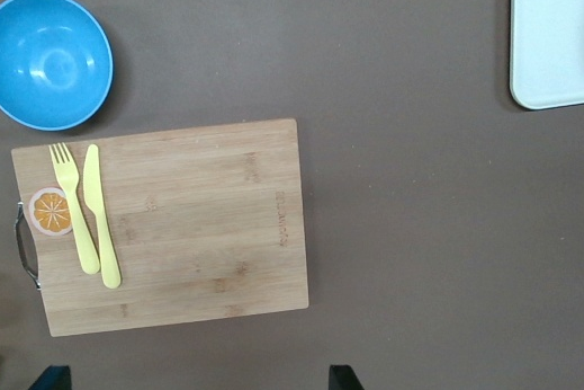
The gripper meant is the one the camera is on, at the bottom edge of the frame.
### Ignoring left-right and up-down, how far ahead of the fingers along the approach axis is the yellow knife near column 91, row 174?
0.345 m

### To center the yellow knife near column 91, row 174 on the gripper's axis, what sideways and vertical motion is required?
0.148 m to the left, 0.074 m up

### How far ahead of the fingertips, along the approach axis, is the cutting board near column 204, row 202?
0.359 m

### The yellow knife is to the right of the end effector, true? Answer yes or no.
No

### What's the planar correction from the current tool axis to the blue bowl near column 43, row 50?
0.192 m to the left, 0.208 m up

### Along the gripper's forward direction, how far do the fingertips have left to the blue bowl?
0.326 m

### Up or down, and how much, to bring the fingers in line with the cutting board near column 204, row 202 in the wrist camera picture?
0.040 m up

